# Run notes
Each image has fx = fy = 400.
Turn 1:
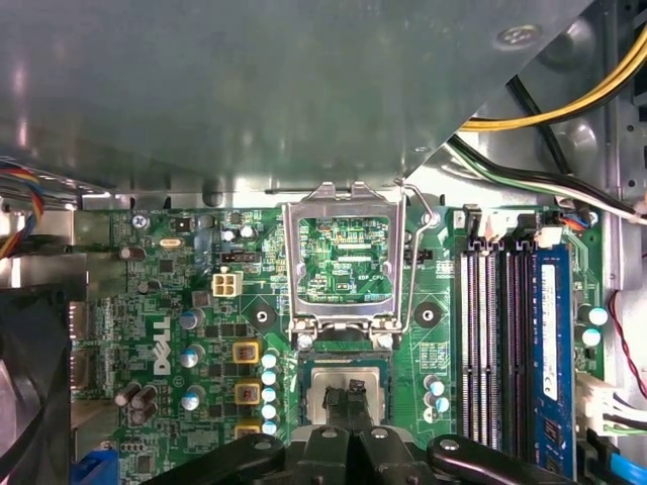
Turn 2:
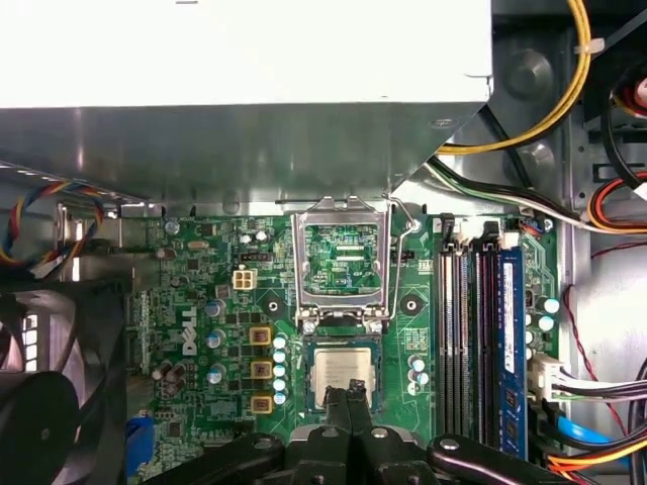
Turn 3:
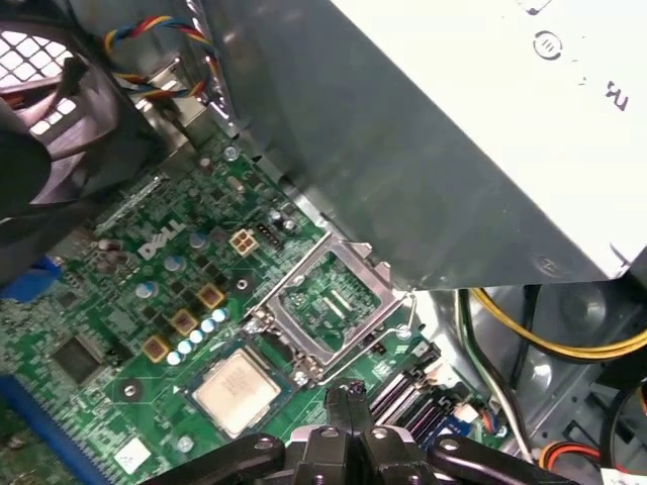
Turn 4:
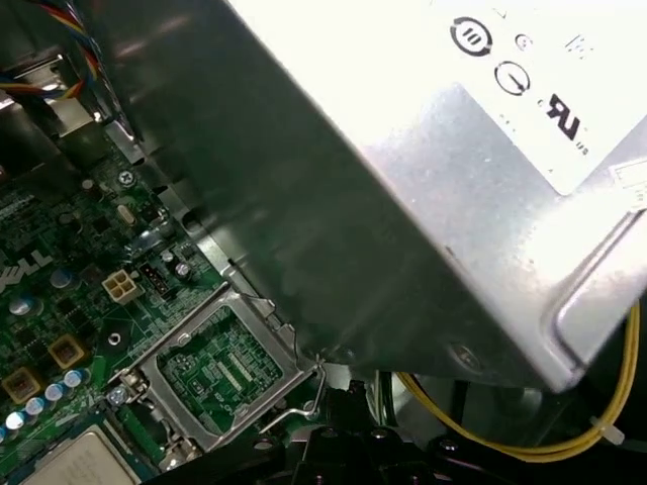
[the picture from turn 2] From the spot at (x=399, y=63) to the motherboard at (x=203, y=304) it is 7 in.
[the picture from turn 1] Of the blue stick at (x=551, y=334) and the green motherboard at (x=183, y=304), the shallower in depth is the blue stick.
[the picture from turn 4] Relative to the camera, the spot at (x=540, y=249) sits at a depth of 2 in.
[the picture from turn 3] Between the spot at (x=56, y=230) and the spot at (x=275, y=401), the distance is 5 in.
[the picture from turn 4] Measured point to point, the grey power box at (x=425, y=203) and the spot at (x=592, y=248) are 1 in apart.
